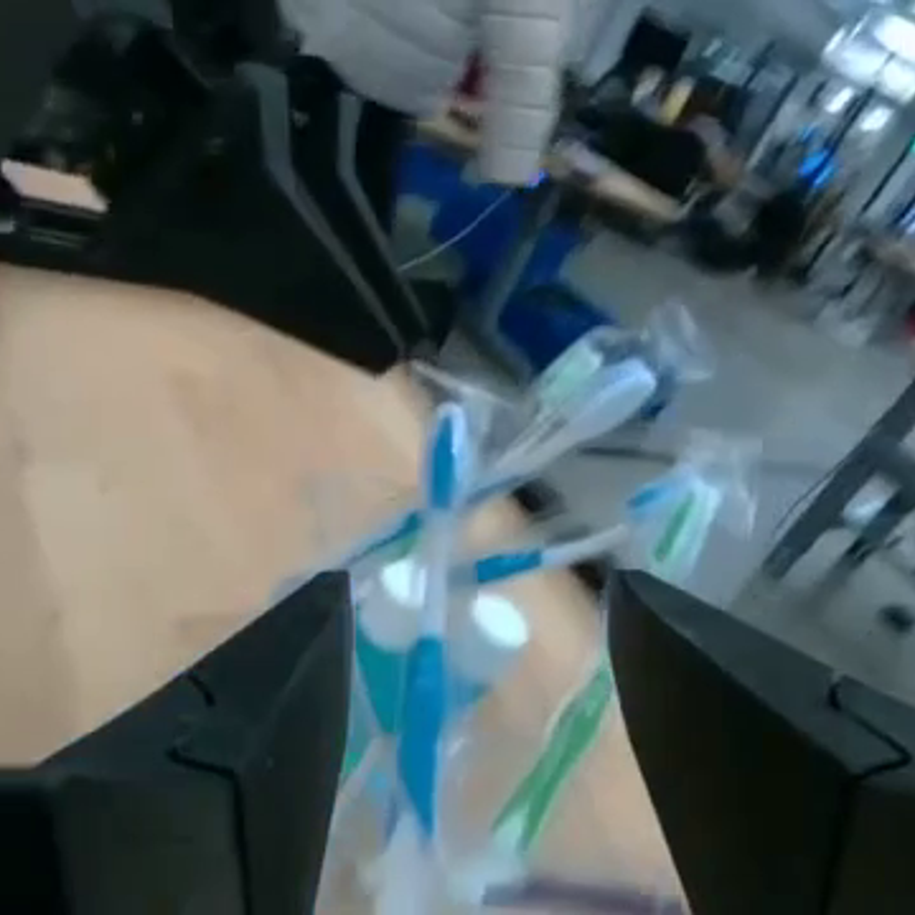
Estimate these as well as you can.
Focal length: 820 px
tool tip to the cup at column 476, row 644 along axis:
13 cm
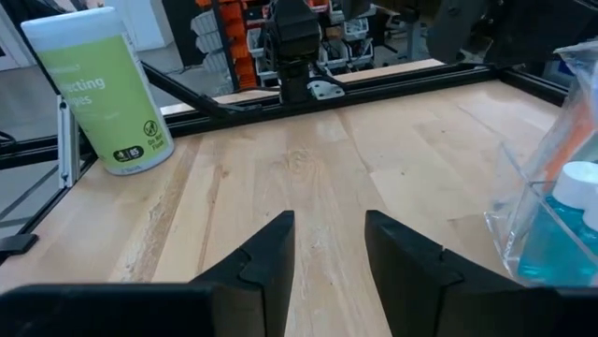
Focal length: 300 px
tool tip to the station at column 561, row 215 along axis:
6 cm
